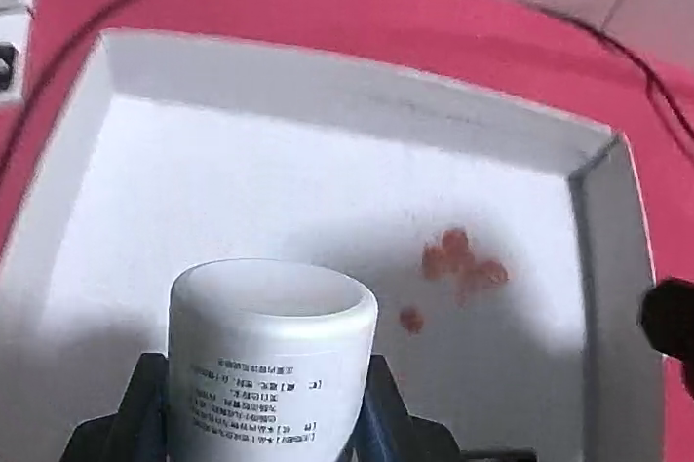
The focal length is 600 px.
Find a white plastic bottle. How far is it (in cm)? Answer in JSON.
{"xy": [268, 342], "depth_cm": 8.8}
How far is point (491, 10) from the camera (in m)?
0.336
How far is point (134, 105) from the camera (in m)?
0.282
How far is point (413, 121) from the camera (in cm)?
27.2
